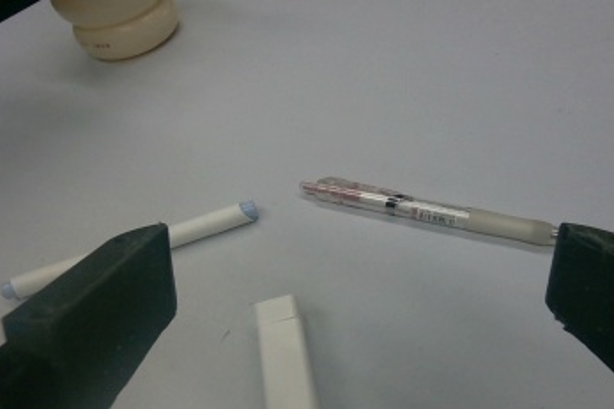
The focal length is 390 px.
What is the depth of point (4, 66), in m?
0.41
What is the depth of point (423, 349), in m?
0.17
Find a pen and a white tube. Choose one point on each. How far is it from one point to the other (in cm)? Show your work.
Pen: pixel (338, 190), depth ≈ 21.9 cm
White tube: pixel (283, 392), depth ≈ 14.5 cm
Offset in the image plane ≈ 8.4 cm
Depth offset = 21.9 - 14.5 = 7.4 cm
Distance = √(offset in the image plane² + depth offset²) = √(8.4² + 7.4²) = 11.2 cm
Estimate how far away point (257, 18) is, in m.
0.39
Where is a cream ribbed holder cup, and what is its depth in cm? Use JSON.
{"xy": [121, 27], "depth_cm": 35.1}
